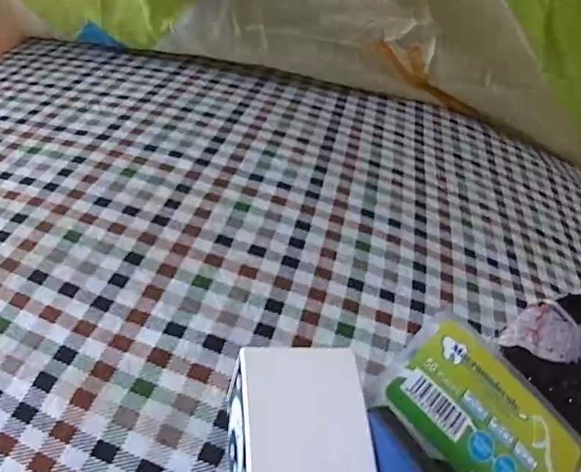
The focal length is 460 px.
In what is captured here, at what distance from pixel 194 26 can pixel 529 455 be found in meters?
0.291

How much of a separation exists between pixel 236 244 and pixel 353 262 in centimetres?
5.1

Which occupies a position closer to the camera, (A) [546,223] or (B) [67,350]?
(B) [67,350]

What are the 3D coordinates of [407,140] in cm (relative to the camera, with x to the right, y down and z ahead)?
(7.8, -6.2, 29.1)

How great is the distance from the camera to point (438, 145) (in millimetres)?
298

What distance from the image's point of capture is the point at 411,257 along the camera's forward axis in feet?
0.679

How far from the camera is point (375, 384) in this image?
0.153 meters

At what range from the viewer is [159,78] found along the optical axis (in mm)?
289

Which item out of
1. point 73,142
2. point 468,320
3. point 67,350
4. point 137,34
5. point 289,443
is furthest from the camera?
point 137,34

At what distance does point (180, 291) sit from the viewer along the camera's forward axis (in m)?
0.163

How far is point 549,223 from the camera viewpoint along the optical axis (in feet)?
0.880

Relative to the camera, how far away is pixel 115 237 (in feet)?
0.574

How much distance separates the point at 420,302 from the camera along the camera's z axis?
7.40 inches

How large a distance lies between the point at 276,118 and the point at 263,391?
199 millimetres

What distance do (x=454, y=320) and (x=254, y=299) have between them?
0.073 m

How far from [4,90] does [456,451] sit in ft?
1.028

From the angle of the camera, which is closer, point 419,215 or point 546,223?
point 419,215

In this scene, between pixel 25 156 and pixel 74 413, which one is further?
pixel 25 156

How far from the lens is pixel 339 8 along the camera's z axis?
0.284m

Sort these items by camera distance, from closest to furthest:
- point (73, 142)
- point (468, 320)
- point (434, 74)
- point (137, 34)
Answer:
point (468, 320) → point (73, 142) → point (137, 34) → point (434, 74)

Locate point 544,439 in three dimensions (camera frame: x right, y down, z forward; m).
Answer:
(0.086, 0.059, 0.121)

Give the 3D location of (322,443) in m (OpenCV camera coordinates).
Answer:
(0.010, 0.048, 0.101)

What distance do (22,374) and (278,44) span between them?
260mm
